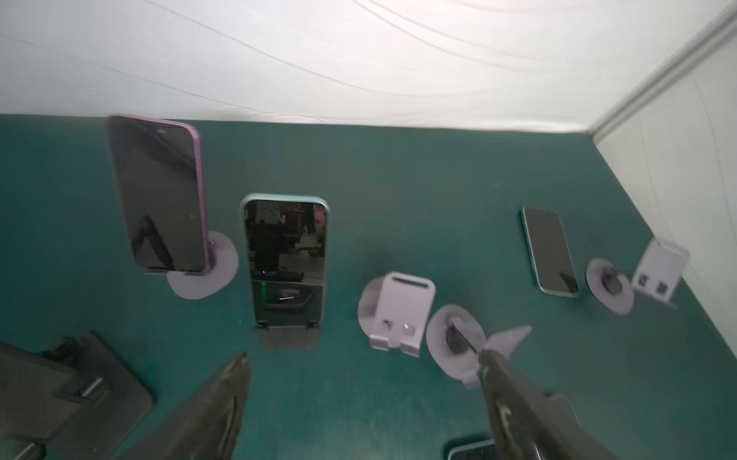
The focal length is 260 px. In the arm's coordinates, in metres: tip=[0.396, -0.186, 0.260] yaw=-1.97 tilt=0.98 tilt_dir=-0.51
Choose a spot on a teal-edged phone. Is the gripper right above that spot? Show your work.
Teal-edged phone: at (285, 259)
Where the gripper would land: (326, 374)
Offset right in the image ≈ -0.049 m
Offset up in the image ≈ 0.086 m
Image right, in the arm's axes = (cos(yaw), sin(yaw)) = (cos(-1.97), sin(-1.97)) = (-0.389, -0.921)
Image up, in the arm's axes = (-sin(yaw), cos(yaw)) = (0.921, -0.389)
Move = offset right × image right + offset up × image up = -0.049 × (-0.389, -0.921) + 0.086 × (0.921, -0.389) = (0.098, 0.012) m
Target = tip + move = (0.396, -0.186) + (0.098, 0.012) = (0.494, -0.174) m
Length of the move = √(0.098² + 0.012²) = 0.099 m
Lined up (within 0.02 m)? 0.099 ≥ 0.02, so no
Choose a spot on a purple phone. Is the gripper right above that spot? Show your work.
Purple phone: at (159, 194)
Where the gripper would land: (326, 374)
Offset right in the image ≈ -0.170 m
Offset up in the image ≈ 0.139 m
Image right, in the arm's axes = (cos(yaw), sin(yaw)) = (cos(-1.97), sin(-1.97)) = (-0.389, -0.921)
Image up, in the arm's axes = (-sin(yaw), cos(yaw)) = (0.921, -0.389)
Move = offset right × image right + offset up × image up = -0.170 × (-0.389, -0.921) + 0.139 × (0.921, -0.389) = (0.194, 0.102) m
Target = tip + move = (0.396, -0.186) + (0.194, 0.102) = (0.590, -0.084) m
Length of the move = √(0.194² + 0.102²) = 0.219 m
Lined up (within 0.02 m)? 0.219 ≥ 0.02, so no
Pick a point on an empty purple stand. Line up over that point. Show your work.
Empty purple stand: at (400, 311)
Where the gripper would land: (326, 374)
Offset right in the image ≈ 0.076 m
Offset up in the image ≈ 0.057 m
Image right, in the arm's axes = (cos(yaw), sin(yaw)) = (cos(-1.97), sin(-1.97)) = (-0.389, -0.921)
Image up, in the arm's axes = (-sin(yaw), cos(yaw)) = (0.921, -0.389)
Move = offset right × image right + offset up × image up = 0.076 × (-0.389, -0.921) + 0.057 × (0.921, -0.389) = (0.023, -0.092) m
Target = tip + move = (0.396, -0.186) + (0.023, -0.092) = (0.419, -0.278) m
Length of the move = √(0.023² + (-0.092)²) = 0.095 m
Lined up already (within 0.02 m)? 0.095 ≥ 0.02, so no
